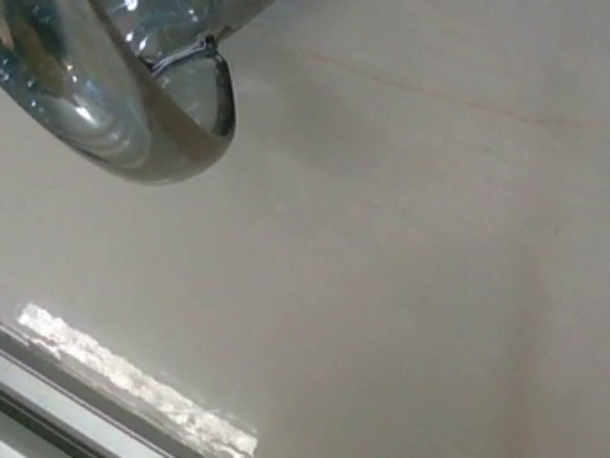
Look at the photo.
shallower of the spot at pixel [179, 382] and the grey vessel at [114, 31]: the grey vessel at [114, 31]
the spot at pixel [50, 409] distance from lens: 0.156 m
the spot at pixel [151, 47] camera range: 0.123 m
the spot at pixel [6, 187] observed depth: 0.162 m
